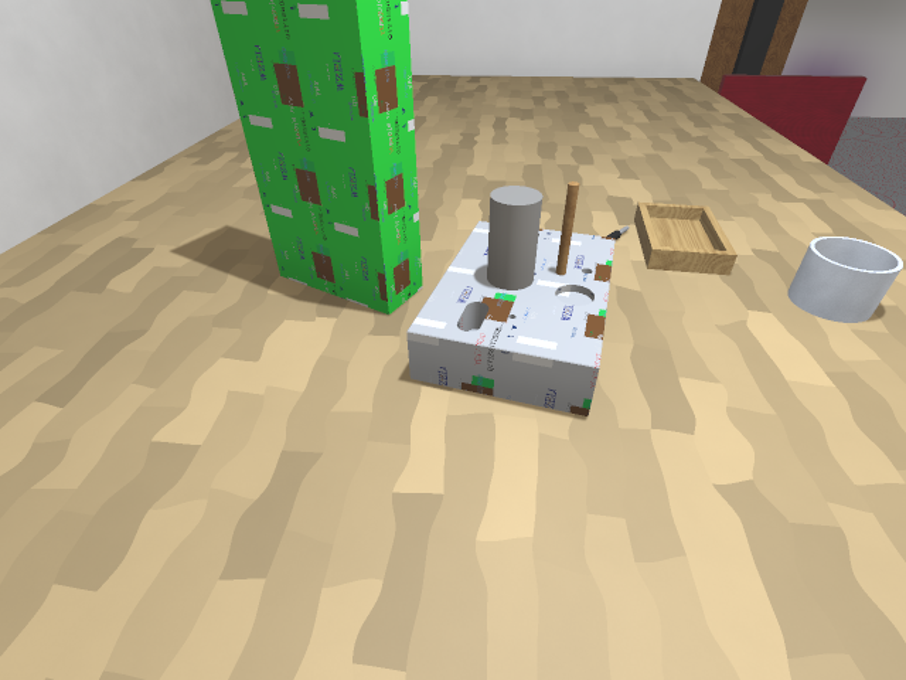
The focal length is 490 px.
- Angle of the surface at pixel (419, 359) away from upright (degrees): 0°
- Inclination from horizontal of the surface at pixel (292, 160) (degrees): 90°
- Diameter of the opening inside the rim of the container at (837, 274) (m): 0.046 metres
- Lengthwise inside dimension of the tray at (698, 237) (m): 0.082 metres
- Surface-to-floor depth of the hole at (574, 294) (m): 0.005 metres
